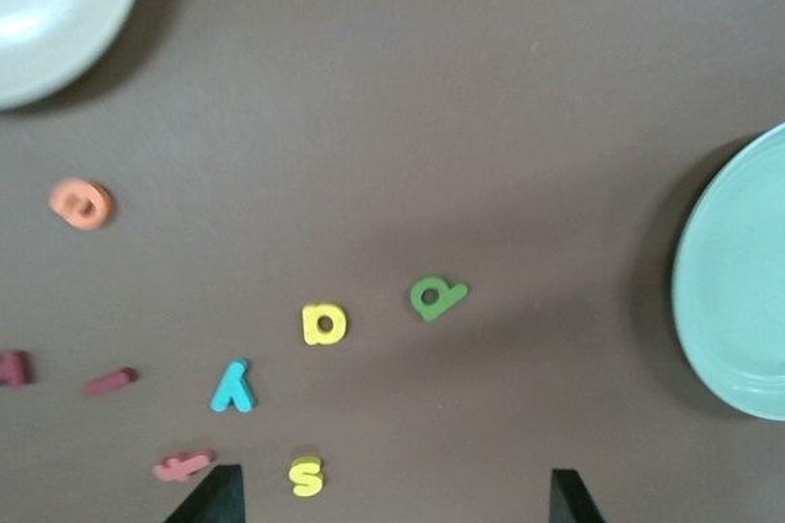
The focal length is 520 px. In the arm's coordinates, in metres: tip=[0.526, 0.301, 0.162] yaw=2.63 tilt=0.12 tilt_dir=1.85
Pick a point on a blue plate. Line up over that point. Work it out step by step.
Blue plate: at (770, 257)
Spot straight below the gripper: (392, 332)
Error right in the picture: about 0.246 m
Error up in the picture: about 0.043 m
Picture right, in the arm's axes = (cos(yaw), sin(yaw)) = (cos(2.63), sin(2.63)) = (-0.872, 0.490)
Picture up, in the arm's axes = (-sin(yaw), cos(yaw)) = (-0.490, -0.872)
Move = error right * picture right + error up * picture up = 0.246 * (-0.872, 0.490) + 0.043 * (-0.490, -0.872) = (-0.236, 0.083) m
Goal = tip + move = (0.526, 0.301) + (-0.236, 0.083) = (0.290, 0.384) m
Length of the move = sqrt((-0.236)^2 + 0.083^2) = 0.250 m
Lined up already (within 0.02 m)? 0.250 >= 0.02, so no
